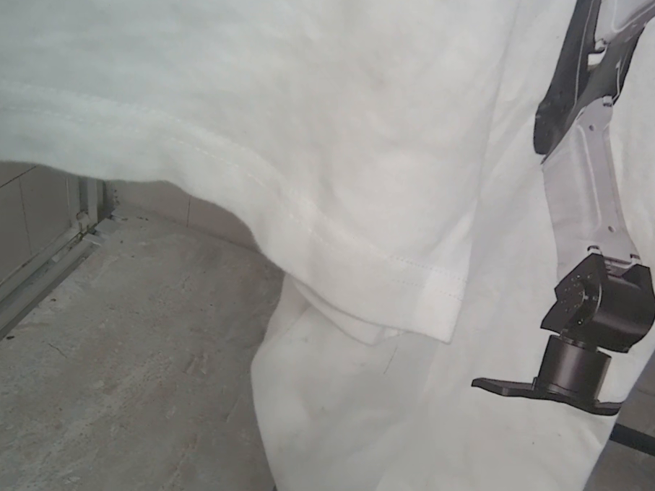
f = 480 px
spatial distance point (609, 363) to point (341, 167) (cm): 23
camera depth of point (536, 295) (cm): 27
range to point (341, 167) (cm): 13
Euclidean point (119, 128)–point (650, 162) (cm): 23
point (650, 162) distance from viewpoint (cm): 22
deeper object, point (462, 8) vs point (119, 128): point (119, 128)
